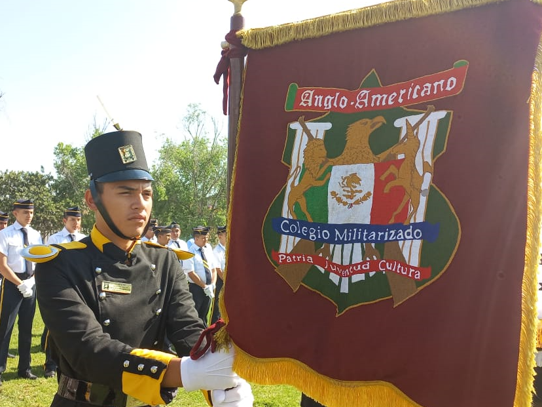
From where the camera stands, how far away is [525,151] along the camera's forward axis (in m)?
1.61

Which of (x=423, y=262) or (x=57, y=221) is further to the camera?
(x=57, y=221)

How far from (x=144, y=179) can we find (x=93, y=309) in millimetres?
594

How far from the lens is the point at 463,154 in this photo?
67.0 inches

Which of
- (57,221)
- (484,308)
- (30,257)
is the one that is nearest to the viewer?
(484,308)

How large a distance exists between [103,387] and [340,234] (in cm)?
115

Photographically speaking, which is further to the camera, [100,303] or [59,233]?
[59,233]

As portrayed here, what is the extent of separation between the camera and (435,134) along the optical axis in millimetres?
1741

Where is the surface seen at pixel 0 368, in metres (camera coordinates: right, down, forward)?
(-3.34, 2.04, 5.87)

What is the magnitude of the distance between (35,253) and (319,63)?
1398mm

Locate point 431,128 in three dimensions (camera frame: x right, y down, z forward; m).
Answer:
(0.55, -0.26, 1.75)

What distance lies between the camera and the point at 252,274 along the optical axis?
6.48 ft

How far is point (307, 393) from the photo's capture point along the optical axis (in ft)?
5.89

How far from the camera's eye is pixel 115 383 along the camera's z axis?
181cm

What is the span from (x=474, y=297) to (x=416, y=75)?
0.78 m

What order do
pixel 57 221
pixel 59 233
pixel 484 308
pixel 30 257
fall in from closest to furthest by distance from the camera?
pixel 484 308
pixel 30 257
pixel 59 233
pixel 57 221

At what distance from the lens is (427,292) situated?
1716mm

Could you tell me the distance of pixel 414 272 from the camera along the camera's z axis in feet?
5.70

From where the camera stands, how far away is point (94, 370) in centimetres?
180

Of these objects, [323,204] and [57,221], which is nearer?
[323,204]

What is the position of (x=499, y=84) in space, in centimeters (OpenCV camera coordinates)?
(73, -38, 165)

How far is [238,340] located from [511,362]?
931 millimetres

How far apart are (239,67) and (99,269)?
107 centimetres
